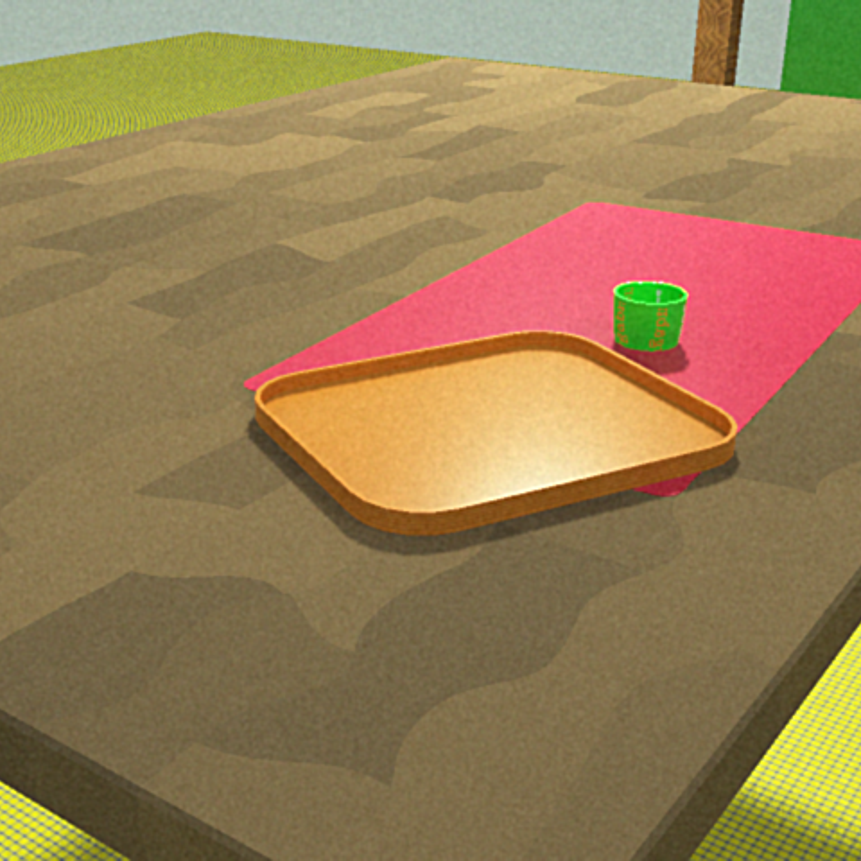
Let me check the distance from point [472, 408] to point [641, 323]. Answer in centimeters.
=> 12
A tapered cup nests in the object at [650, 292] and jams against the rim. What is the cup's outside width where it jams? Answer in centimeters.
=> 3
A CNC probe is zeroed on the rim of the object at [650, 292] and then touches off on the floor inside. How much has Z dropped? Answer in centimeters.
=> 2
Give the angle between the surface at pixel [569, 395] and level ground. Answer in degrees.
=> 0
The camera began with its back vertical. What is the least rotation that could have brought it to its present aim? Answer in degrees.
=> 24
